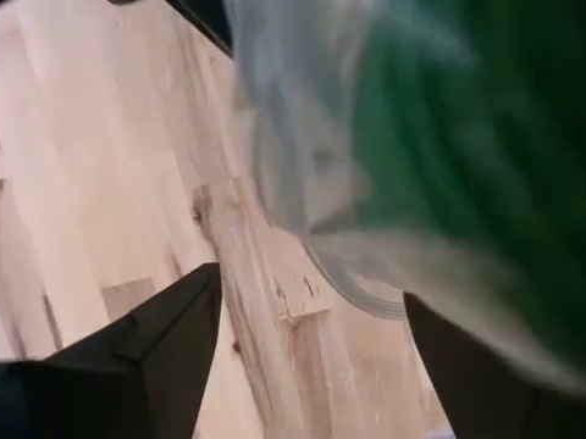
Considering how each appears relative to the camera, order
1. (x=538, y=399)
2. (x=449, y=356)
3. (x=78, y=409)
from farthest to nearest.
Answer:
(x=449, y=356), (x=538, y=399), (x=78, y=409)

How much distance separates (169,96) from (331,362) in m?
0.233

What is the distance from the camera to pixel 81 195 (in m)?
0.298

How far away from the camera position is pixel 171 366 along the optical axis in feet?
0.222

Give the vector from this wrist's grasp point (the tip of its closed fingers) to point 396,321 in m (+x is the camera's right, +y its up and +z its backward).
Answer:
(0.070, -0.058, -0.189)

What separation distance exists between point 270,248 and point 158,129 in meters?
0.121

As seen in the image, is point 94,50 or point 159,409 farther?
point 94,50

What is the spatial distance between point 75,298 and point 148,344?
0.288 metres

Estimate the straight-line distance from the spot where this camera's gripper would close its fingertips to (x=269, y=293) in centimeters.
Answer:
19.5

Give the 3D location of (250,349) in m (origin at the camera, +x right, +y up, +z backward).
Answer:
(-0.033, -0.100, -0.304)

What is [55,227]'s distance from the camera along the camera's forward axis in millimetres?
300

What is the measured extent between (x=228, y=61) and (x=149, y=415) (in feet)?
0.883

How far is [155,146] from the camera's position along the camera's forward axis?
293 mm

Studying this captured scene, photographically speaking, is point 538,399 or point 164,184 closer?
point 538,399

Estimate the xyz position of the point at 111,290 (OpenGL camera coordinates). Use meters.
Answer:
(-0.141, -0.056, -0.304)

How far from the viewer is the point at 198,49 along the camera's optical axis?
0.936 feet

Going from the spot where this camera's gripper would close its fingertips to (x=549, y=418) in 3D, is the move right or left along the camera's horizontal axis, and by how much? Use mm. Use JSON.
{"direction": "right", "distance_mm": 31}

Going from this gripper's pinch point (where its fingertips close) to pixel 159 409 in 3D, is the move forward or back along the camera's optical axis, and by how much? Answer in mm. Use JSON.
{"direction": "back", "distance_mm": 46}

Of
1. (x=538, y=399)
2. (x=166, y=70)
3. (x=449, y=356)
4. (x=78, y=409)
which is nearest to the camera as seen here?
(x=78, y=409)

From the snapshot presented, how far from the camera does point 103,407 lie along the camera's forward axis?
0.046 meters

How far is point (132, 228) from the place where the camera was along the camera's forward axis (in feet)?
0.980

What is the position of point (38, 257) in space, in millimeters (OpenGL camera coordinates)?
(-200, -30, -303)

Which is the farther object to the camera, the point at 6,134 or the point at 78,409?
the point at 6,134

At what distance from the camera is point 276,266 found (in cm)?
29.8

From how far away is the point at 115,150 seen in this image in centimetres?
29.4

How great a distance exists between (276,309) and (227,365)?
0.194ft

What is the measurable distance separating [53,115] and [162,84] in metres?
0.089
